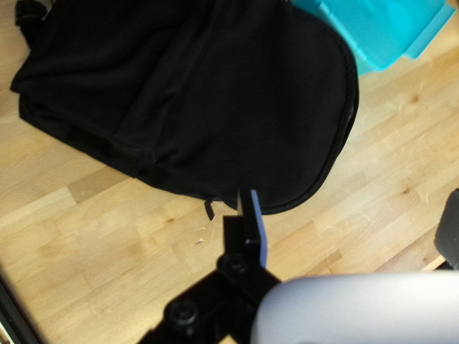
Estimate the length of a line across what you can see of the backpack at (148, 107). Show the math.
Actual size ~ 41.7 cm
Edges: (19, 107), (357, 107)
Apparent size = 357 - 19 = 338 px
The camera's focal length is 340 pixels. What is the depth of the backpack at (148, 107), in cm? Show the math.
Depth = focal length * actual size / apparent size = 340 * 41.7 / 338 = 41.9 cm
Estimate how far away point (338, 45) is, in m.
0.429
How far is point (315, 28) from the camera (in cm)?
42.3
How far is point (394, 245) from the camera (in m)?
0.603
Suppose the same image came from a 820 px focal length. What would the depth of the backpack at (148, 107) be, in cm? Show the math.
Depth = focal length * actual size / apparent size = 820 * 41.7 / 338 = 101.2 cm
